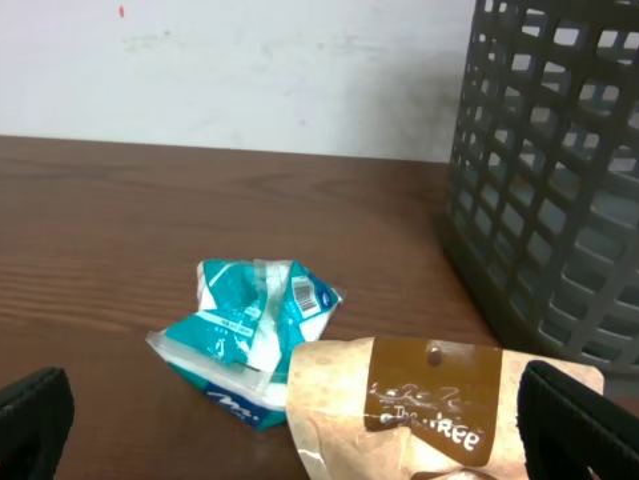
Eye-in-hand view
For a straight-on approach to the brown packet, shift the end effector seven centimetres to the right and eleven centimetres down.
Moving straight along its axis, the tool tip reaches the level of the brown packet after nine centimetres.
